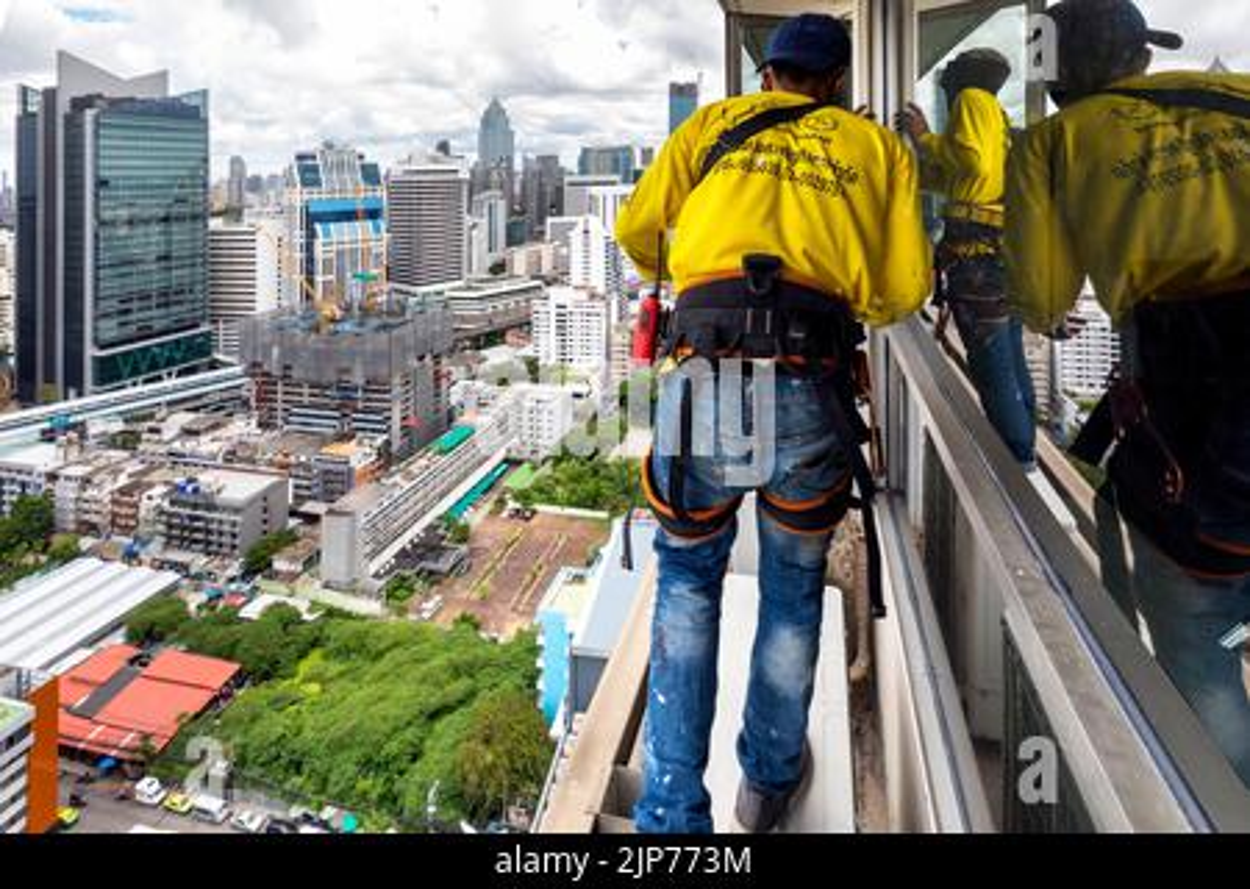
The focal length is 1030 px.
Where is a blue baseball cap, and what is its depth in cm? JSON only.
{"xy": [809, 45], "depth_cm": 215.7}
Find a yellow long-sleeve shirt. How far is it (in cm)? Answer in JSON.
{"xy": [790, 206], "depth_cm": 198.3}
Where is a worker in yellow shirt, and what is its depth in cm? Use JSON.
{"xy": [762, 398], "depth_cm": 200.7}
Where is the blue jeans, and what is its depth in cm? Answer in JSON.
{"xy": [698, 593], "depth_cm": 216.9}
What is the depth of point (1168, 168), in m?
1.52
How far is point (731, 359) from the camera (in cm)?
198.5
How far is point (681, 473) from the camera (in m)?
2.10
